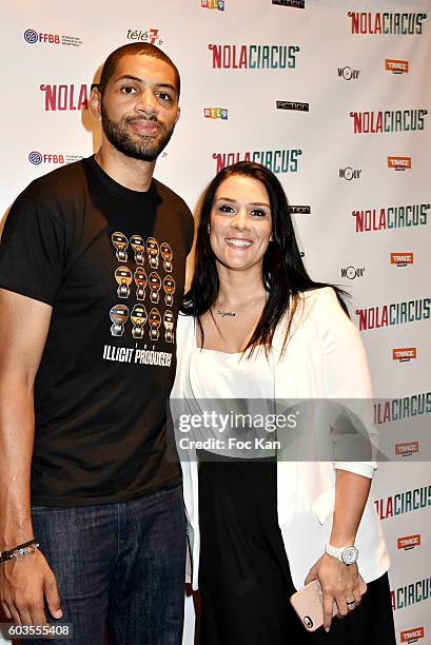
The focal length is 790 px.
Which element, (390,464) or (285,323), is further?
(390,464)

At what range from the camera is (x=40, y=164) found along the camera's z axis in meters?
2.49

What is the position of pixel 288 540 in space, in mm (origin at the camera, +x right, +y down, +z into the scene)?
(175, 525, 1901)

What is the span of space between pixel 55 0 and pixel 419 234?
159 cm

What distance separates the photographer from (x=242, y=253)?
2068mm

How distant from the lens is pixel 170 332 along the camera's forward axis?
6.26ft

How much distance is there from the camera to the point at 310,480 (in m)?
1.94

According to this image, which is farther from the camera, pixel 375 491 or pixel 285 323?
pixel 375 491

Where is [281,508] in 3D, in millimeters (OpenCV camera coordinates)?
(160, 449, 1901)

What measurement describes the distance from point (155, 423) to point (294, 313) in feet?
1.51

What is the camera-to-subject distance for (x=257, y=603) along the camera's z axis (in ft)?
6.34

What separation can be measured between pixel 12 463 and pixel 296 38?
6.28ft

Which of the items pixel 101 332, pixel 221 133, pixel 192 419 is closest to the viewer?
pixel 101 332

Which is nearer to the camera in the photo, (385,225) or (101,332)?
(101,332)

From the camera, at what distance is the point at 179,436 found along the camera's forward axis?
207 cm

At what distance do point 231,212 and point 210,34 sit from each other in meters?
0.93

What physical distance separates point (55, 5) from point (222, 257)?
1.04 metres

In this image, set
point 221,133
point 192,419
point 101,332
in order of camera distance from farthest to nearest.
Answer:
point 221,133, point 192,419, point 101,332

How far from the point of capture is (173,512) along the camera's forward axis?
194cm

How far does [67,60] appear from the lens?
8.18 ft

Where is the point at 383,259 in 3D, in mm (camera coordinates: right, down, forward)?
(644, -241, 3027)

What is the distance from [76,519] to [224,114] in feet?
5.17

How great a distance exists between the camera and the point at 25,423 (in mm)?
1675
